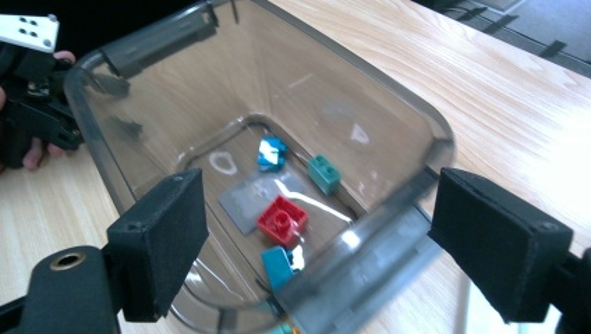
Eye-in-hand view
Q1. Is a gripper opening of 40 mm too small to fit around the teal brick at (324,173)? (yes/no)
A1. No

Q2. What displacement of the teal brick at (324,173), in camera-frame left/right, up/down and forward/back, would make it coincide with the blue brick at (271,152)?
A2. Left by 50 mm, up by 20 mm and forward by 20 mm

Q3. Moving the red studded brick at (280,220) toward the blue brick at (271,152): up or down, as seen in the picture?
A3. Up

